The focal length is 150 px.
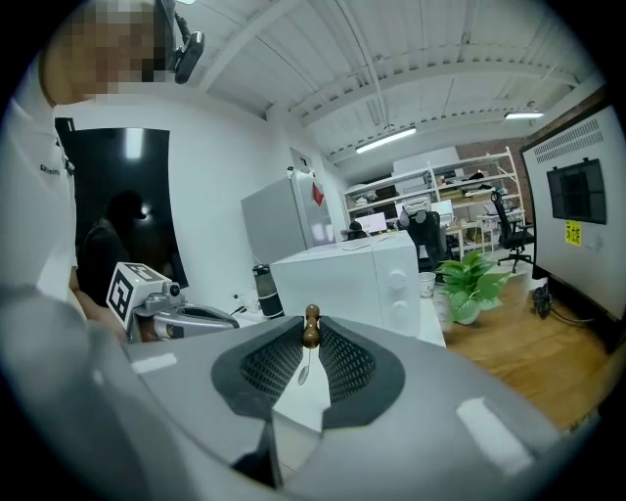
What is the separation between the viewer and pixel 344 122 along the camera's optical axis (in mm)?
2201

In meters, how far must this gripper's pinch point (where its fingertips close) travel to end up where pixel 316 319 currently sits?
0.01

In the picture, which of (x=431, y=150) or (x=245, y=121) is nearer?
(x=245, y=121)

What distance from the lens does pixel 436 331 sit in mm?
303

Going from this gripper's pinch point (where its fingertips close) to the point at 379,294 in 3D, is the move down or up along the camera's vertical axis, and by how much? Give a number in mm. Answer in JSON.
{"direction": "down", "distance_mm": 61}

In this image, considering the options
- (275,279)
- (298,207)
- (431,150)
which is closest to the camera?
(275,279)

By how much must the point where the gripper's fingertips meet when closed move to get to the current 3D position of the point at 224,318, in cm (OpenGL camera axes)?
(-10.9, -4.0, -5.8)

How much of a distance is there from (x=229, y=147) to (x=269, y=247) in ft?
3.38

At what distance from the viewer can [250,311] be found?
661mm

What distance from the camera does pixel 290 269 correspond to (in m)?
0.47

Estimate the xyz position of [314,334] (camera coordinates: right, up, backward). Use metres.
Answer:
(0.000, -0.063, -0.099)

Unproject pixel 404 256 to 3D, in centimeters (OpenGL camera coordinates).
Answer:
(19.6, -2.1, -29.1)

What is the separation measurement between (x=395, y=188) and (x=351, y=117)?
2.62m

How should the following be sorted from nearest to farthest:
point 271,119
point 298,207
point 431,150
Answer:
1. point 298,207
2. point 271,119
3. point 431,150

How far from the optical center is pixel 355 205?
129.70 inches

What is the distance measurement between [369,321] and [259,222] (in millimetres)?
983

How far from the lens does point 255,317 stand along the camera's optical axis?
616 millimetres

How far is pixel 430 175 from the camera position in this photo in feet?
7.77

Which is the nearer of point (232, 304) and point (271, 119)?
point (232, 304)

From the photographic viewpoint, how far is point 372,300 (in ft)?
1.15

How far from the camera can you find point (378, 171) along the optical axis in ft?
12.75

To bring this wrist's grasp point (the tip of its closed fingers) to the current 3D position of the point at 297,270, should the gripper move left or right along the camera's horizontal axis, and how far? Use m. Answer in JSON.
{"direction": "left", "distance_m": 0.043}

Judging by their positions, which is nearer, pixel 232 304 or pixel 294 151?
pixel 232 304

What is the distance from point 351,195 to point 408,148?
1.90 m

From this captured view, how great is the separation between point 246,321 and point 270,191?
0.82m

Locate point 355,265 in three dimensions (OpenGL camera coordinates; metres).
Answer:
(0.103, -0.045, -0.357)

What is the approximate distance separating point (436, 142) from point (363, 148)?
2.04 m
